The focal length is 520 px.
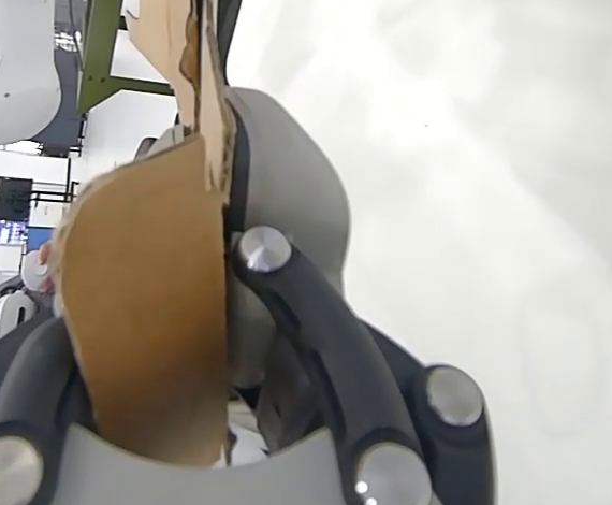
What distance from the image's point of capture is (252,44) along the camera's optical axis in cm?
63.0

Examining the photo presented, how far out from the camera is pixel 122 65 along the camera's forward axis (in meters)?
0.929

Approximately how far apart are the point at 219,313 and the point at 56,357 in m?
0.028

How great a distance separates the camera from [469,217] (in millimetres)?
327

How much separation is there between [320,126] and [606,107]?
275mm

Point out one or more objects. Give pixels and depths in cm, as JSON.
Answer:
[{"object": "carton", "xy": [151, 309], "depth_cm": 8.7}]

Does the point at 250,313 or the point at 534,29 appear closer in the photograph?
the point at 250,313

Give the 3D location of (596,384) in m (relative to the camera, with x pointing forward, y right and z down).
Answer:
(0.265, 0.129, 0.057)

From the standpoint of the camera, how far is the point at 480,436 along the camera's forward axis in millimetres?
79

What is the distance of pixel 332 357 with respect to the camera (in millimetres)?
82

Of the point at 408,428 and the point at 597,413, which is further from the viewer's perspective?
the point at 597,413

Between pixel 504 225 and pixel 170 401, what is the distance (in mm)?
251

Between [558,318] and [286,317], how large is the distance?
0.229 metres

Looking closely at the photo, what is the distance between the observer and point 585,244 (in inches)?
10.30

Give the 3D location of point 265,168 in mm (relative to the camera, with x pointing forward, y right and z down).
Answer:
(109, -9, -18)

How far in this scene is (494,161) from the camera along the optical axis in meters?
0.305

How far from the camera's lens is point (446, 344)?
35.4 centimetres

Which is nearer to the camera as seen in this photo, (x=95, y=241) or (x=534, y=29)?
(x=95, y=241)
